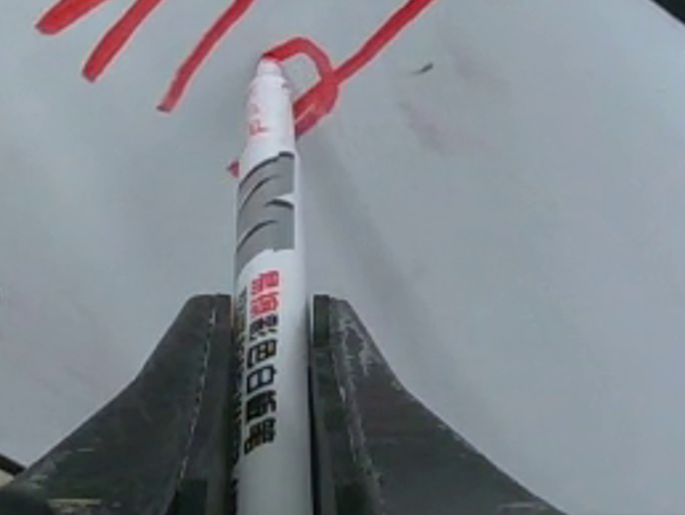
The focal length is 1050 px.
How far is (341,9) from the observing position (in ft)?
0.54

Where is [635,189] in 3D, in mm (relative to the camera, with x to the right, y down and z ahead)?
(49, -12, 178)

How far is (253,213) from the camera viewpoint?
0.15 metres

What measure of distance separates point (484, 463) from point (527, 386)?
0.417ft

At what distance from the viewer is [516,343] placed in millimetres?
208

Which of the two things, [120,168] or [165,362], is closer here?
[165,362]

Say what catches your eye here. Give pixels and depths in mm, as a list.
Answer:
- white marker (264, 245): 148 mm
- whiteboard (609, 205): 181 mm

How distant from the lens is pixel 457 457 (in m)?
0.09

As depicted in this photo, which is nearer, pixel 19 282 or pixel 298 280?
pixel 298 280

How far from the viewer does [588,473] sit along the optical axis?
23.0 centimetres

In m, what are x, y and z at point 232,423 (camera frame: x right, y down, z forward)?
(-0.012, 0.018, 0.117)

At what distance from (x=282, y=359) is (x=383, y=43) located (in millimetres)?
64

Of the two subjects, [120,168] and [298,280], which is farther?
[120,168]

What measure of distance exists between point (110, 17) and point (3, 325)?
0.09 metres

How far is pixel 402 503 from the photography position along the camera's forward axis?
0.261ft

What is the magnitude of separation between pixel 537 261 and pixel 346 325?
7.3 centimetres

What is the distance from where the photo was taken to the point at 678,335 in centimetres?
19.8

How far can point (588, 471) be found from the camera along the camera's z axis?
230mm
